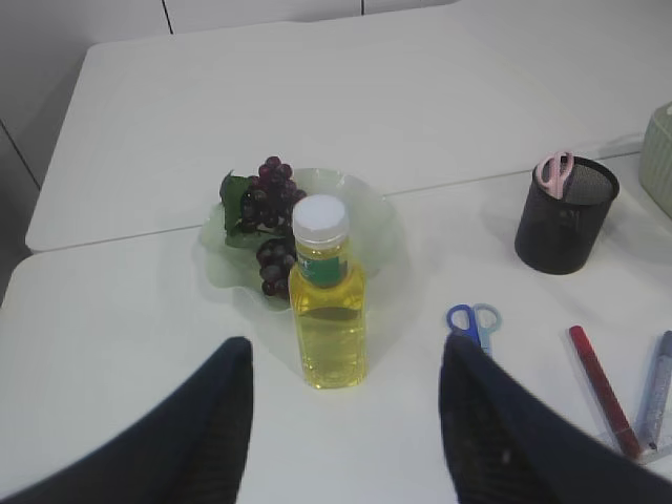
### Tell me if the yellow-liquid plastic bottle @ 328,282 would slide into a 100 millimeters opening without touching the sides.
yes

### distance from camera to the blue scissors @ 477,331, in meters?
0.520 meters

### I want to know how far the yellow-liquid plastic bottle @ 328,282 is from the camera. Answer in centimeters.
38.9 centimeters

